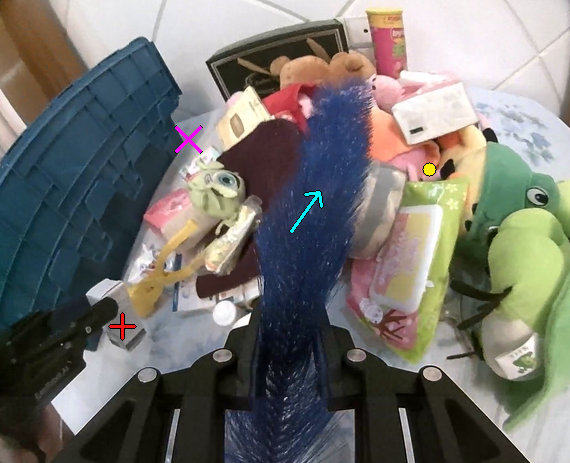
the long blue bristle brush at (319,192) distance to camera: 4.0 inches
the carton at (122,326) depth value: 7.0 inches
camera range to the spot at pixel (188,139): 23.7 inches
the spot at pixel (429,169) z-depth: 9.9 inches
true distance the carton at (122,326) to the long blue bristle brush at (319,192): 8.1 inches
